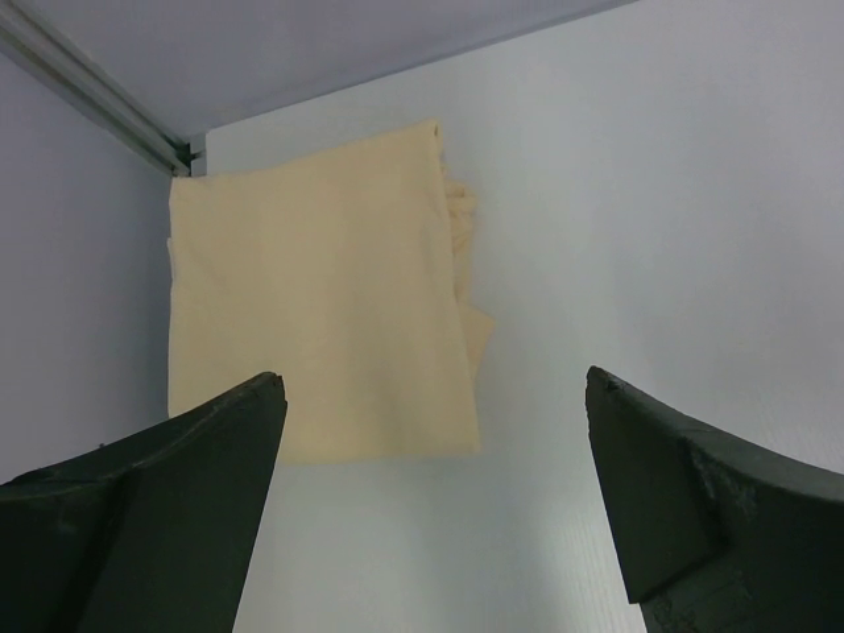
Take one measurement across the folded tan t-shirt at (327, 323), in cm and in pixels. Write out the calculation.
True size: about 24.2 cm
Endpoints: (317, 154), (336, 462)
Size in the image = sqrt((336 - 317)^2 + (462 - 154)^2) = 309 px
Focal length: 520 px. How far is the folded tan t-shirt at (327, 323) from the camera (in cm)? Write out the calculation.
Distance = focal length * true size / size in the image = 520 * 24.2 / 309 = 40.7 cm
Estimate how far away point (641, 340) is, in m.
0.384
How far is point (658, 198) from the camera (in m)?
0.412
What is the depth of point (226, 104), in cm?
52.3
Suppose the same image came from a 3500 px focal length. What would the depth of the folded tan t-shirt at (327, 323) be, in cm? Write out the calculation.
Distance = focal length * true size / size in the image = 3500 * 24.2 / 309 = 274.1 cm
